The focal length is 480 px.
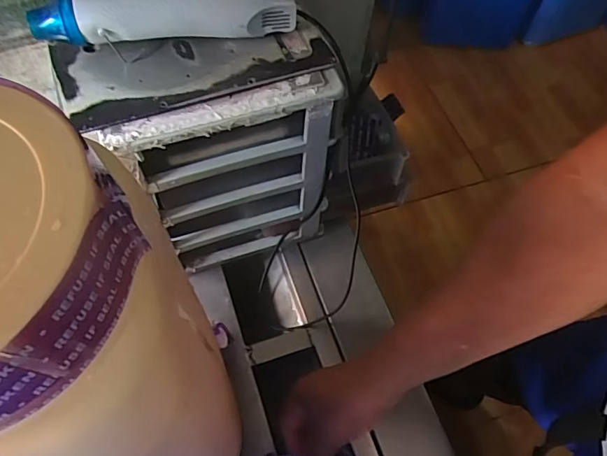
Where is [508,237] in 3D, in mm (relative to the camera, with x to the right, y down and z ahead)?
(137, 6, 319)

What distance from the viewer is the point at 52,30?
0.40 metres

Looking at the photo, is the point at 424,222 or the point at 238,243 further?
the point at 424,222

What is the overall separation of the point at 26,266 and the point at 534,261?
0.942 feet

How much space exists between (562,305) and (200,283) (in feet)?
1.35

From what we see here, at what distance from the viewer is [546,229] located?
0.30 metres

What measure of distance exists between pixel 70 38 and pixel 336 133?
0.813 feet

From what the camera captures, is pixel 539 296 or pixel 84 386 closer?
pixel 84 386

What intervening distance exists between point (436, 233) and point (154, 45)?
111.2 cm

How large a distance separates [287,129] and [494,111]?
145.1 centimetres

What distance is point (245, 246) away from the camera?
23.99 inches

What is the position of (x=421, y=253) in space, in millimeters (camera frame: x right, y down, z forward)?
(341, 74, 1378)

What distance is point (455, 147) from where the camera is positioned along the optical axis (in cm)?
150.6

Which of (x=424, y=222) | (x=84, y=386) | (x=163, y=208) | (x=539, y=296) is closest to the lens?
(x=84, y=386)

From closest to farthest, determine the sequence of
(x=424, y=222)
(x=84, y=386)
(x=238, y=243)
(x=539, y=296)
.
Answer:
(x=84, y=386), (x=539, y=296), (x=238, y=243), (x=424, y=222)

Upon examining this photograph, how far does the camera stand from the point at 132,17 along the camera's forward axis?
397 mm

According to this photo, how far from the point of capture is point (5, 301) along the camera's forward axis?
0.13m

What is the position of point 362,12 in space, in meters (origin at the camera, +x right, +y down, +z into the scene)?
(0.069, -0.252, 0.558)

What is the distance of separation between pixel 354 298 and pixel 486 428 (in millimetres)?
771

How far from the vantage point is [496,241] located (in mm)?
323

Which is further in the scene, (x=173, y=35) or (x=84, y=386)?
(x=173, y=35)

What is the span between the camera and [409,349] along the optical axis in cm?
35.4

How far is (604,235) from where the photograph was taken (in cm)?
29.3
